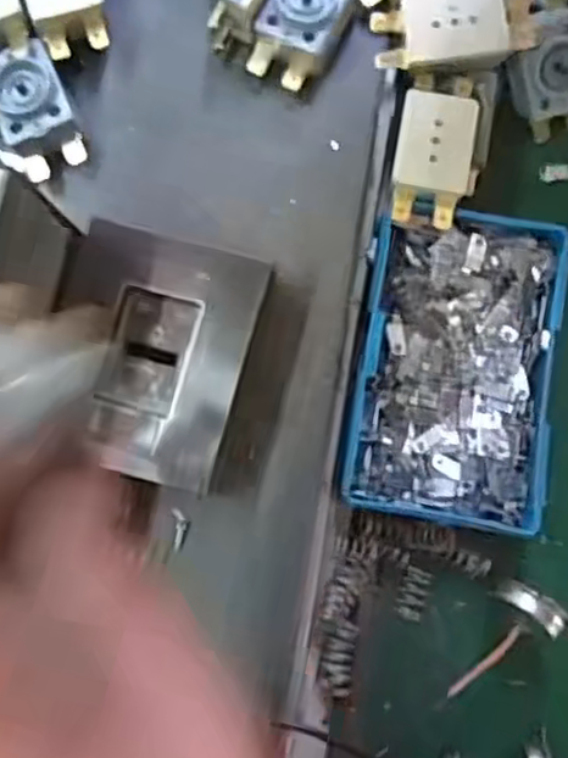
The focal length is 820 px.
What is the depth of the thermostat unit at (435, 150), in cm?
31.1
